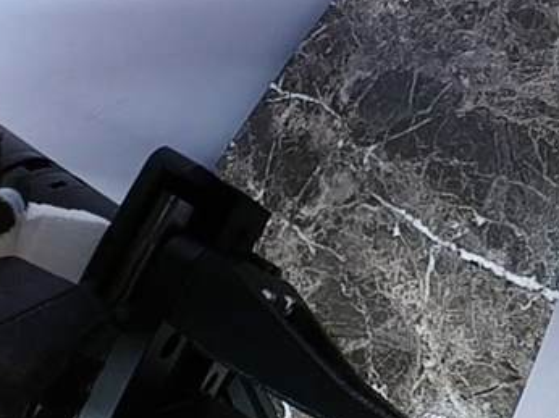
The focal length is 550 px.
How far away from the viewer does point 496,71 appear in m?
0.38

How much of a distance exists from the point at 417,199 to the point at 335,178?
10.1 cm

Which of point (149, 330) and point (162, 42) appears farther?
point (162, 42)

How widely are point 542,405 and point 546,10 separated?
11.27 inches

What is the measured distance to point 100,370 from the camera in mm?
129

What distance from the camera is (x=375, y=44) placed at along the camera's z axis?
51.7 centimetres

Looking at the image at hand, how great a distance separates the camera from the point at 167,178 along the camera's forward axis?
0.454ft

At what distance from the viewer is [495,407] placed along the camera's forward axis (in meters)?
0.29

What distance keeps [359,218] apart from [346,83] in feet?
0.52

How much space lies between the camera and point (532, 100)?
348 mm

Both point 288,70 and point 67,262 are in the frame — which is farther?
point 288,70

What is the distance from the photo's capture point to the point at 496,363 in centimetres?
29.8

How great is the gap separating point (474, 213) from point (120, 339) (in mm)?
282

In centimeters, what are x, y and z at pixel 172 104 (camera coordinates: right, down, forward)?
(-13.0, -12.5, 65.1)

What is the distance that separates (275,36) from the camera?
65.0 cm

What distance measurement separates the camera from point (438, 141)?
403 mm

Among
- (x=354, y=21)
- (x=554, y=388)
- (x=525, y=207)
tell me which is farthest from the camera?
(x=354, y=21)

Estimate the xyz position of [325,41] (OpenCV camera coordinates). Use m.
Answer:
(0.048, -0.185, 0.591)

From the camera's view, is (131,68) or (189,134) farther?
(189,134)

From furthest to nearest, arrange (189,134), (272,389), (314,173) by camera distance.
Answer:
(189,134), (314,173), (272,389)

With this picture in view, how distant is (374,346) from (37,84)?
1.523ft

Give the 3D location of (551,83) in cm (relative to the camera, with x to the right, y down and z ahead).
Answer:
(18.4, -8.8, 34.0)

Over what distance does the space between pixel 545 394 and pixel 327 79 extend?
1.268 feet
